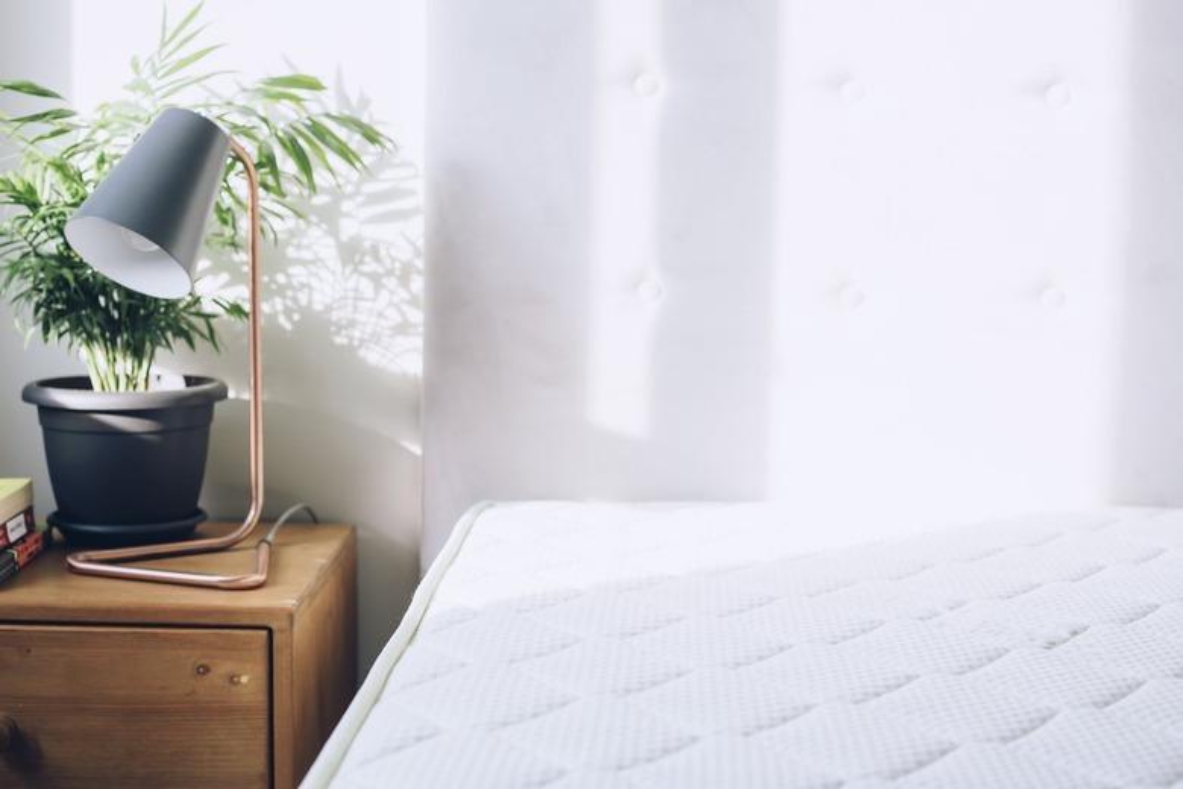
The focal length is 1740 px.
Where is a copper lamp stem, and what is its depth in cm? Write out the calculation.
Position in the image: (254, 515)
Opposite edges: (178, 581), (254, 163)
Size in the image = sqrt((254 - 178)^2 + (581 - 163)^2) = 425 px
True size ≈ 40.3 cm
Depth = focal length * true size / size in the image = 1740 * 40.3 / 425 = 165.0 cm
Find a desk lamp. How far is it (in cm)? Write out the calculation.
Position in the image: (161, 267)
Opposite edges: (161, 113), (193, 581)
Size in the image = sqrt((193 - 161)^2 + (581 - 113)^2) = 469 px
True size ≈ 40.7 cm
Depth = focal length * true size / size in the image = 1740 * 40.7 / 469 = 151.0 cm
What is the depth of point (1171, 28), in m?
1.813
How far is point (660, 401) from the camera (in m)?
1.847
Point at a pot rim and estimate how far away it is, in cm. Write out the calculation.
Position in the image: (120, 399)
Opposite edges: (21, 395), (226, 393)
Size in the image = sqrt((226 - 21)^2 + (395 - 393)^2) = 205 px
True size ≈ 19.6 cm
Depth = focal length * true size / size in the image = 1740 * 19.6 / 205 = 166.4 cm
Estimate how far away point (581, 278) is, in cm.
183.2
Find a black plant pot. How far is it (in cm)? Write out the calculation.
Position in the image: (125, 457)
Opposite edges: (46, 443), (203, 472)
Size in the image = sqrt((203 - 46)^2 + (472 - 443)^2) = 160 px
True size ≈ 15.4 cm
Depth = focal length * true size / size in the image = 1740 * 15.4 / 160 = 167.5 cm
